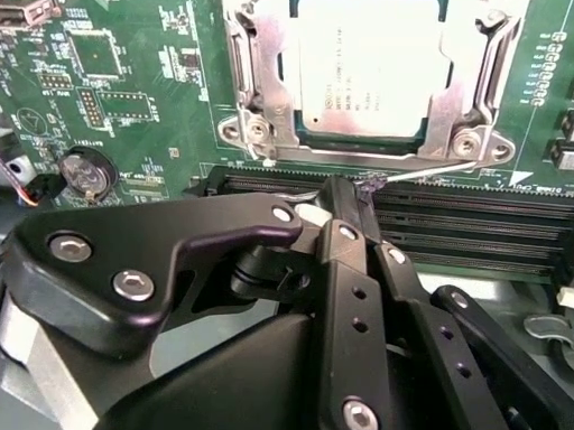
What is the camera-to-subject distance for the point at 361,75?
133 mm

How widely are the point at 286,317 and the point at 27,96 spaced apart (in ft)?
0.491

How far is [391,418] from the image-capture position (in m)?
0.064

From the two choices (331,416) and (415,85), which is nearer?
(331,416)

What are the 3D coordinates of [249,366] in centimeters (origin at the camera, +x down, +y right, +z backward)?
(2.5, -0.6, -7.1)

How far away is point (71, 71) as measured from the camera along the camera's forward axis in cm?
16.4

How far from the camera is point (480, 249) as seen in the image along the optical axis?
0.172 meters

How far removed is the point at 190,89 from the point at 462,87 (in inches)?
3.55

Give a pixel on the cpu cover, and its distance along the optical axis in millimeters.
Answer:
(249, 72), 142 millimeters

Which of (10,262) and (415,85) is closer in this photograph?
(10,262)

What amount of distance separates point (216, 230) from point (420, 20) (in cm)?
8.0

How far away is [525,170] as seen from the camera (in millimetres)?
149

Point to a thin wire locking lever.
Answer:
(431,171)

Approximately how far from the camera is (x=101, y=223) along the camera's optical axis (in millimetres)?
83

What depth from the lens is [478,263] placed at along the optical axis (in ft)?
0.580

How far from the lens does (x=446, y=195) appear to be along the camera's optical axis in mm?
161

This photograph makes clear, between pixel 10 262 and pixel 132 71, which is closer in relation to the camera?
pixel 10 262

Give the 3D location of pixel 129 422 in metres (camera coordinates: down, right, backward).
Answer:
(0.026, -0.020, -0.056)
